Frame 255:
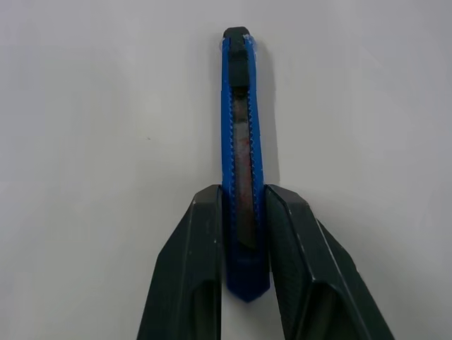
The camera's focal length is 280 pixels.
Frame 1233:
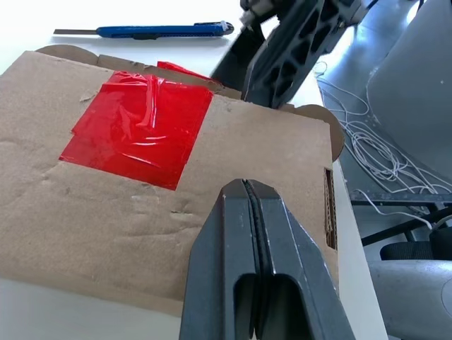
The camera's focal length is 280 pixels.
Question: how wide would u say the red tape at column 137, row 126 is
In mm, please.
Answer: 50

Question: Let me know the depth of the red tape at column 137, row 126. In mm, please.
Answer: 117

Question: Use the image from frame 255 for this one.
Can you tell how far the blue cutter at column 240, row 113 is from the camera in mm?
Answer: 104

